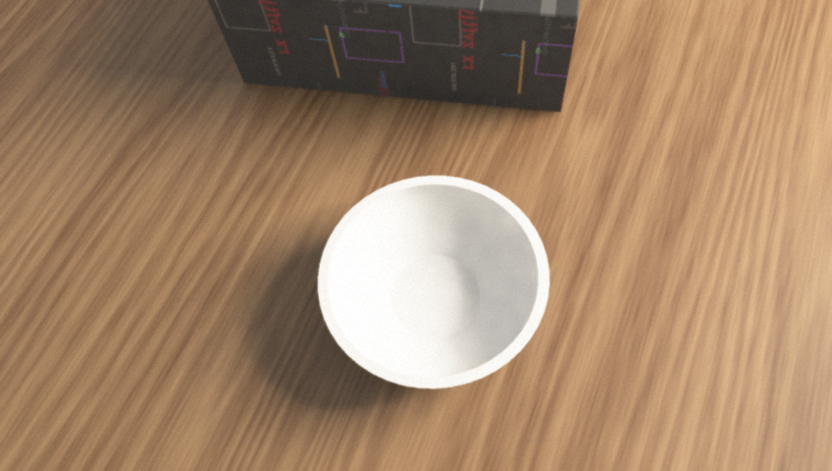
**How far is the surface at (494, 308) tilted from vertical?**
about 58°

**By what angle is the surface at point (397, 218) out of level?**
about 44°

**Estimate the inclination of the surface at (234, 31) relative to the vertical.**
about 0°

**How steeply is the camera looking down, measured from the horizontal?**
about 62°

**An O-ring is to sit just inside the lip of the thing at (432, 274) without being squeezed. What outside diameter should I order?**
about 10 centimetres

